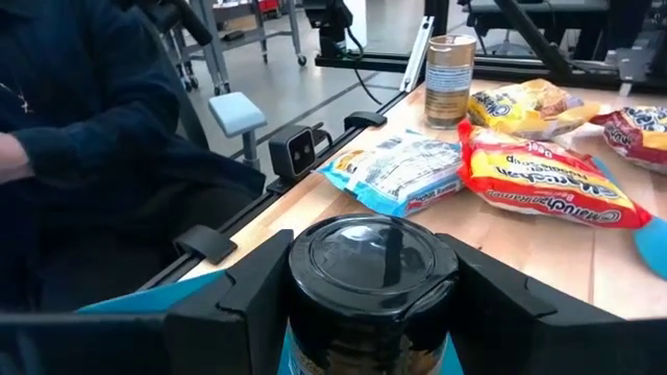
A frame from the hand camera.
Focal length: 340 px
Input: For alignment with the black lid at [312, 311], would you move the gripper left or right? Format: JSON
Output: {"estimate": "left"}
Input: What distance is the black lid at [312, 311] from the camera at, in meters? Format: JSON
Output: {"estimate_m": 0.075}
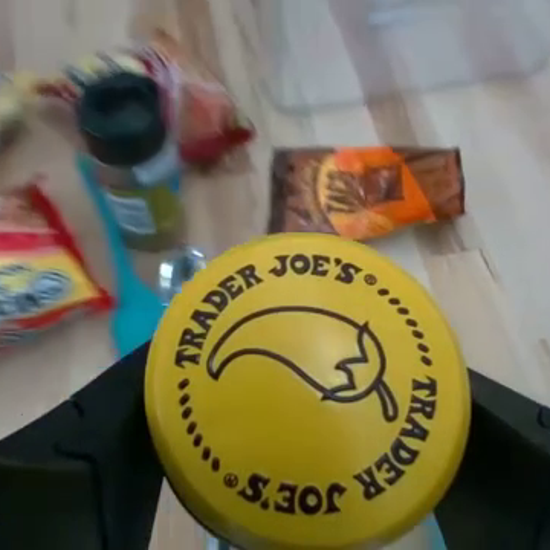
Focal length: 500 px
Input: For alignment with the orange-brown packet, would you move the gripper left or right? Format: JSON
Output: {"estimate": "right"}
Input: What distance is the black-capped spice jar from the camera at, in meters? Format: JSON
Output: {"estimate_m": 0.236}
